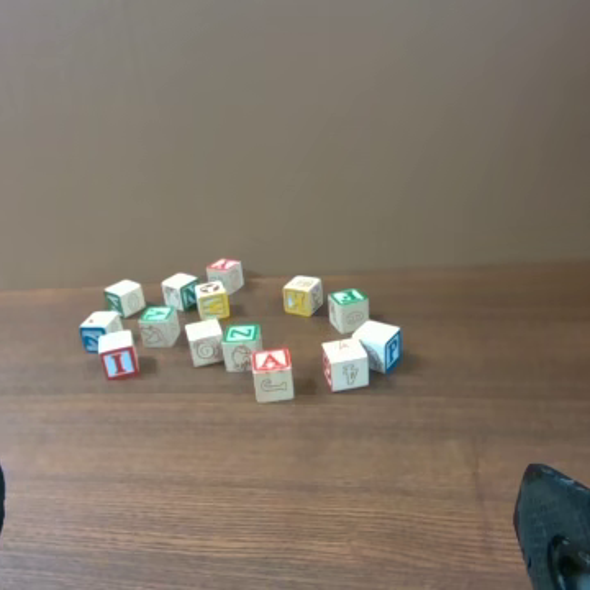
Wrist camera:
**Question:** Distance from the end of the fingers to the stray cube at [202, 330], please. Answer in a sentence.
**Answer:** Distance is 38.9 centimeters.

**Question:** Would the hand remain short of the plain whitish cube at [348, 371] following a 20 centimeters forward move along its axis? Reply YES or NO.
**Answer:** YES

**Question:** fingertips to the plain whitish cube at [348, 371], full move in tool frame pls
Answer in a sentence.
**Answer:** Shift 6.7 centimeters right, 15.6 centimeters down and 28.2 centimeters forward.

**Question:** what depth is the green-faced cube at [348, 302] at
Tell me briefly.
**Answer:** Estimated at 49.6 centimeters.

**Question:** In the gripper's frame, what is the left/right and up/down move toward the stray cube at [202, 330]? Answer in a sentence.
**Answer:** The in-plane displacement from the gripper axis to the stray cube at [202, 330] amounts to 5.4 centimeters left and 15.8 centimeters down.

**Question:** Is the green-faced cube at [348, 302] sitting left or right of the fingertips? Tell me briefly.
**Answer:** My answer: right.

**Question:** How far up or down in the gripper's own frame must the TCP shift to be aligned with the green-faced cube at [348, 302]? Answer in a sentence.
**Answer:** The up/down move of the end effector in its own frame that lines it up with the green-faced cube at [348, 302] is 14.2 centimeters down.

